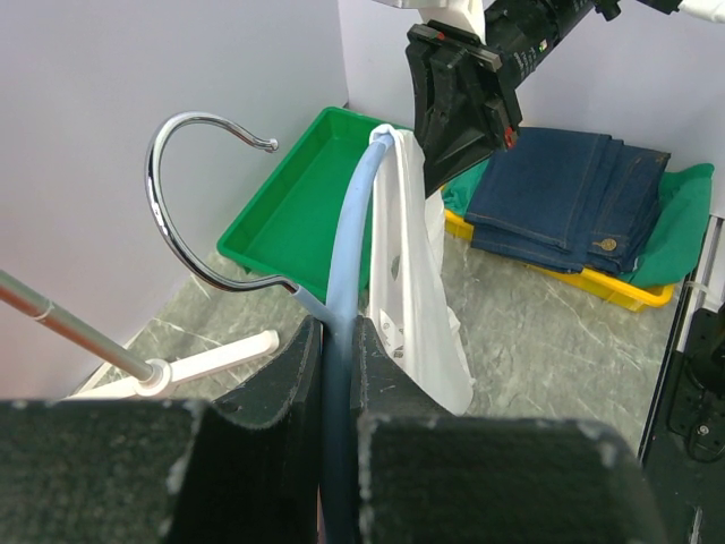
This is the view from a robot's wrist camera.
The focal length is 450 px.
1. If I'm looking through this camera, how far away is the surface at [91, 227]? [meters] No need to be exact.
Approx. 0.57 m
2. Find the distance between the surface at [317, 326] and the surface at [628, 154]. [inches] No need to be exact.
Approx. 29 in
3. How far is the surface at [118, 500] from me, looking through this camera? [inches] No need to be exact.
Approx. 1 in
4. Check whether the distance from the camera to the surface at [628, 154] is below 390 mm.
No
